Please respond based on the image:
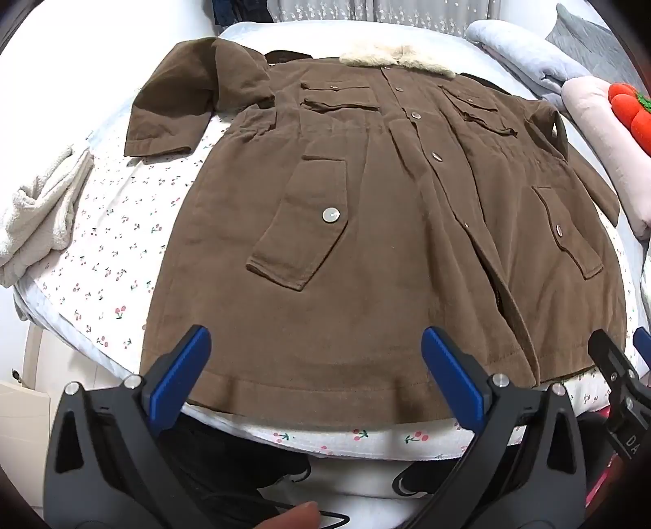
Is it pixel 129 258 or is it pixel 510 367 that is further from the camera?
pixel 129 258

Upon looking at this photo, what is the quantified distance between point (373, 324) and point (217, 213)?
16.4 cm

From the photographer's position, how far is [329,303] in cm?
17.4

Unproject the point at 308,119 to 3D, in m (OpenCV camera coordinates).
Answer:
(-0.013, -0.189, 0.293)

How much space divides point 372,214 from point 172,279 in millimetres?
176

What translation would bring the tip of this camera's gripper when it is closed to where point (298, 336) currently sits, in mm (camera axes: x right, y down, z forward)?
(-13, 15, 33)

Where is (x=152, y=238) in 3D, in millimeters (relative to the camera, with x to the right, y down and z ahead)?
(-184, -27, 233)

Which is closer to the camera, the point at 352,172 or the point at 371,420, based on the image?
the point at 371,420

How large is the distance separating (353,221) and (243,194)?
10.8 centimetres

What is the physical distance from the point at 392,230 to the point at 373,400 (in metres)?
0.13

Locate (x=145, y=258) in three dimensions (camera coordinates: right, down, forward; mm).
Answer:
(-184, -4, 220)

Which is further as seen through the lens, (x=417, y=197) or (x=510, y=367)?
(x=417, y=197)

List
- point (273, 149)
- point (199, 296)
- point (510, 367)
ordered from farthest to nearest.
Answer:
point (273, 149), point (199, 296), point (510, 367)

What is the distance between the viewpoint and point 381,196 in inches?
8.44

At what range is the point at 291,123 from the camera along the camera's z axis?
0.29 meters

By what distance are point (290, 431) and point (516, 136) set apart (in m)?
0.52

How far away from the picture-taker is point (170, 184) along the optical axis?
27.2 centimetres

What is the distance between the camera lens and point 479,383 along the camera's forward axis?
6.5cm

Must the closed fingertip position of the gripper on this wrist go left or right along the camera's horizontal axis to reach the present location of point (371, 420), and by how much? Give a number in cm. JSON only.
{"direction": "right", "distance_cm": 3.4}

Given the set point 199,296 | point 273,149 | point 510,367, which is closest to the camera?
point 510,367

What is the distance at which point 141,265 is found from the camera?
0.708ft

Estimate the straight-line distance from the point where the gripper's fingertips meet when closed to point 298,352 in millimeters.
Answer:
39

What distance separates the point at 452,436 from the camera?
139mm

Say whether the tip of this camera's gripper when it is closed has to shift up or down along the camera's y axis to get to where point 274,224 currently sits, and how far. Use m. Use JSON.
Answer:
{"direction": "up", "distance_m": 0.068}

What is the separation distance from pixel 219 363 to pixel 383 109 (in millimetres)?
363

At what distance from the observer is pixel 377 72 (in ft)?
1.25

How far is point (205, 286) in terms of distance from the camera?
181mm
